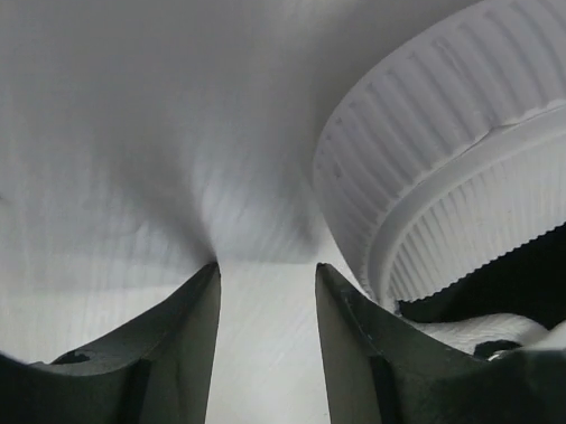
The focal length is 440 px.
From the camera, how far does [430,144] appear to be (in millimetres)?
91

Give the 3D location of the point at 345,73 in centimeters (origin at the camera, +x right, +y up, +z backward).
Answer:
(1.5, 3.4, -10.9)

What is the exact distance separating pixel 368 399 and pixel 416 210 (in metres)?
0.043

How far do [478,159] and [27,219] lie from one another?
0.117 m

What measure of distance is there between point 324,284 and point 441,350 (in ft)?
0.168

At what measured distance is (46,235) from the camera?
0.127 meters

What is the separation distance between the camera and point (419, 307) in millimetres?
163

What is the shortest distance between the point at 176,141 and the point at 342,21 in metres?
0.050

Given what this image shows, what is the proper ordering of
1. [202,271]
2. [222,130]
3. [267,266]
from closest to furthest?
[222,130], [202,271], [267,266]

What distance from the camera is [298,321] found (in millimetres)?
189

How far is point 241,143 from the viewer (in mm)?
118

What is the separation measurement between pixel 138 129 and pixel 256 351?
12.9cm

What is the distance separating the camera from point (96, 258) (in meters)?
0.138

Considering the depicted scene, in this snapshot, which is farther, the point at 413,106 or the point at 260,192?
the point at 260,192

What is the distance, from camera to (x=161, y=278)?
0.150m

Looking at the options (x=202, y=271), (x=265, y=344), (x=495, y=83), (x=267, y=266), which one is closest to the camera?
(x=495, y=83)

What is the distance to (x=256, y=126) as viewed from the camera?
0.115 m

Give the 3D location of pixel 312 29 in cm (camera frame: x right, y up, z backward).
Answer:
(0.6, 4.1, -9.9)

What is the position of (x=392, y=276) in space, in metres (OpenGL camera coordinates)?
(0.027, -0.016, -0.107)

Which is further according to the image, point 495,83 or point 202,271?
point 202,271

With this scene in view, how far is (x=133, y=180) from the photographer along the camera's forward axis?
0.391 ft

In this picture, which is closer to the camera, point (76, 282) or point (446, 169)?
point (446, 169)

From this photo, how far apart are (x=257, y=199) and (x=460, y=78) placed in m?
0.066
